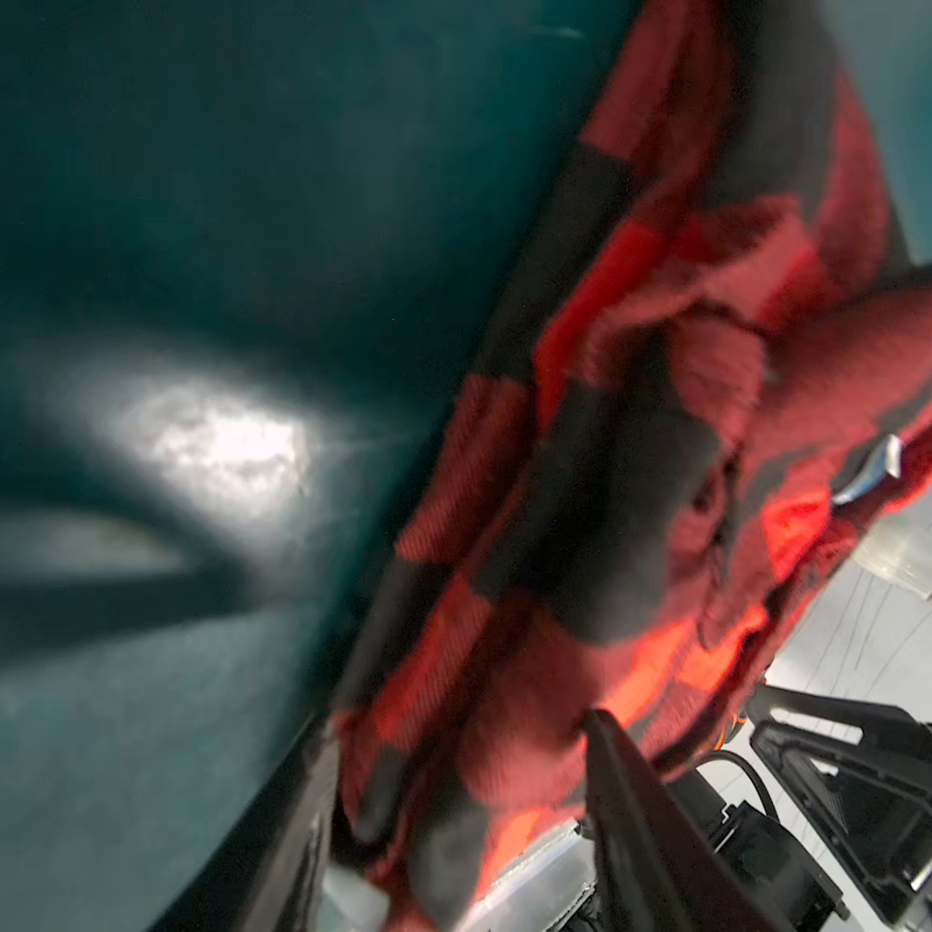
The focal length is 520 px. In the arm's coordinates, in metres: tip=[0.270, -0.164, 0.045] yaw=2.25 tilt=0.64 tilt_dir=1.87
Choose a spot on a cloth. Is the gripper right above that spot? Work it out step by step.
Cloth: pixel (724, 332)
Where the gripper would land: (433, 716)
Offset right in the picture ~ 0.049 m
Offset up in the picture ~ 0.064 m
Picture right, in the arm's axes = (cos(yaw), sin(yaw)) = (cos(2.25), sin(2.25)) = (-0.628, 0.778)
Picture up, in the arm's axes = (-sin(yaw), cos(yaw)) = (-0.778, -0.628)
Move = offset right * picture right + offset up * picture up = 0.049 * (-0.628, 0.778) + 0.064 * (-0.778, -0.628) = (-0.081, -0.002) m
New position = tip + move = (0.270, -0.164) + (-0.081, -0.002) = (0.189, -0.166) m
Length of the move = sqrt((-0.081)**2 + (-0.002)**2) = 0.081 m
Lined up (within 0.02 m)? 0.081 >= 0.02, so no
